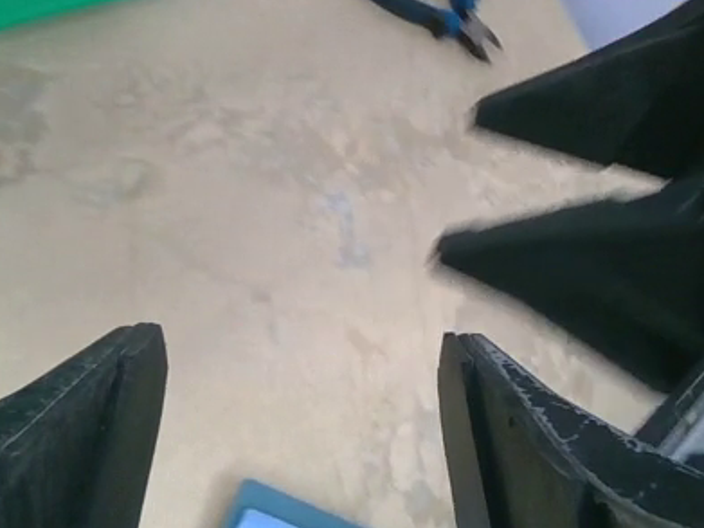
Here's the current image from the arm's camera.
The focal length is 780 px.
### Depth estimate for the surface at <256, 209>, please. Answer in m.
0.508 meters.

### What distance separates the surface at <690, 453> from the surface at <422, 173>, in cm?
33.7 centimeters.

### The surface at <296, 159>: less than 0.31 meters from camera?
No.

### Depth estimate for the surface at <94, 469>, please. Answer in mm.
105 millimeters.

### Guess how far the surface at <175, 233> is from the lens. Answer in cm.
47.5 centimeters.

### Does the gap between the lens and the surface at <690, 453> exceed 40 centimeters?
Yes.

